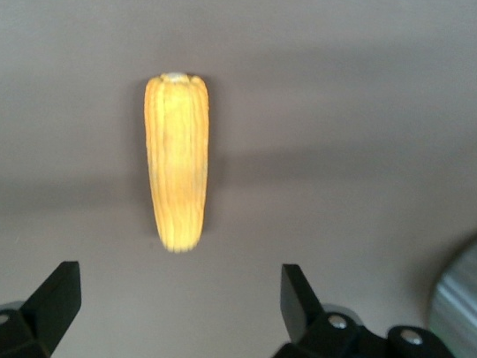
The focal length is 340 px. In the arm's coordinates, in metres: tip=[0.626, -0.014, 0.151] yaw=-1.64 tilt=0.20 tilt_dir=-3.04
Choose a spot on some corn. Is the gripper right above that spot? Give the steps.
Corn: at (177, 123)
Where the gripper would land: (186, 177)
Error right in the picture: about -0.004 m
Error up in the picture: about 0.046 m
Picture right, in the arm's axes = (cos(yaw), sin(yaw)) = (cos(-1.64), sin(-1.64)) = (-0.069, -0.998)
Picture up, in the arm's axes = (-sin(yaw), cos(yaw)) = (0.998, -0.069)
Move = error right * picture right + error up * picture up = -0.004 * (-0.069, -0.998) + 0.046 * (0.998, -0.069) = (0.046, 0.001) m
Target = tip + move = (0.626, -0.014) + (0.046, 0.001) = (0.672, -0.013) m
Distance to move = sqrt(0.046^2 + 0.001^2) = 0.046 m
Lined up (within 0.02 m)? 0.046 >= 0.02, so no
